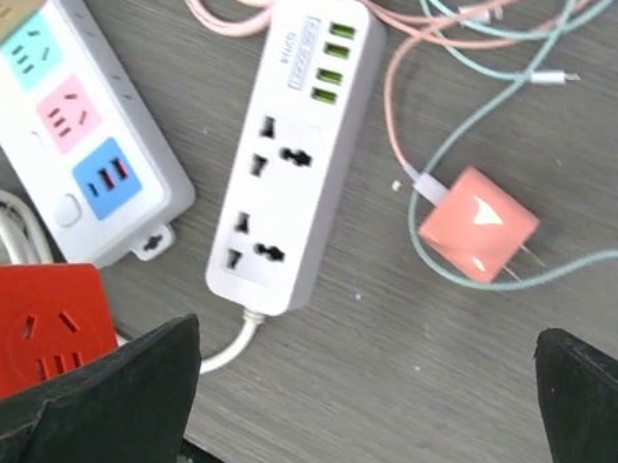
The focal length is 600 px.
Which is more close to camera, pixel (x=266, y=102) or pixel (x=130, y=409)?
pixel (x=130, y=409)
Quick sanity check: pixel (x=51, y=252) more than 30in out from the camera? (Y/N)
N
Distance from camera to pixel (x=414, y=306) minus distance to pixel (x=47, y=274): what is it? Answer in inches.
4.1
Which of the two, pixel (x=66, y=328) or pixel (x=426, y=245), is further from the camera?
pixel (x=426, y=245)
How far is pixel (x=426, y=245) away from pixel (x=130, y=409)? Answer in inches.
8.6
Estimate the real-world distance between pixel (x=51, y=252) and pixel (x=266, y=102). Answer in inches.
7.0
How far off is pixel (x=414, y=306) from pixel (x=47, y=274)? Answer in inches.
7.0
